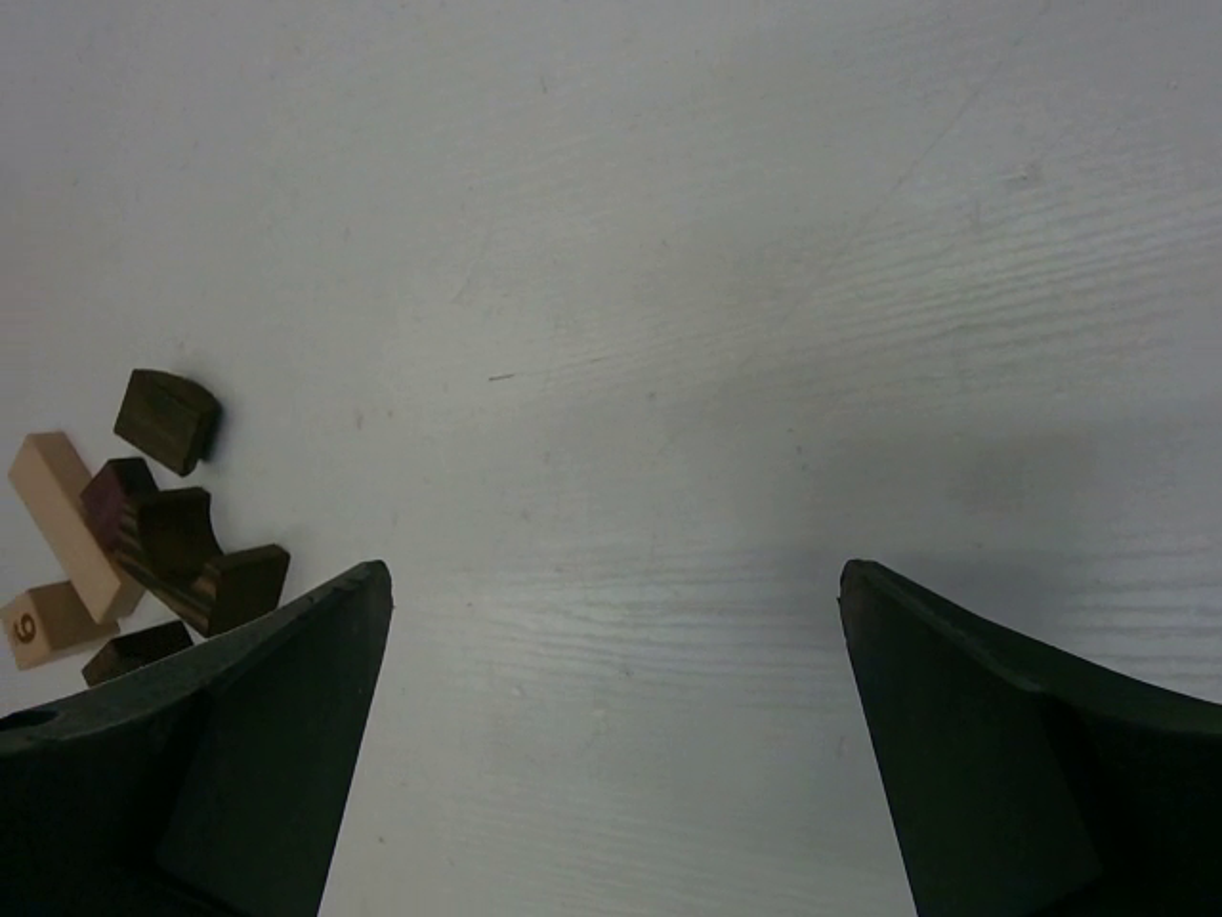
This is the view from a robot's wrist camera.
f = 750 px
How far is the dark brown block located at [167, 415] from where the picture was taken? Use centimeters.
27.9
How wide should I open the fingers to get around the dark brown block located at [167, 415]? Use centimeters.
3.7
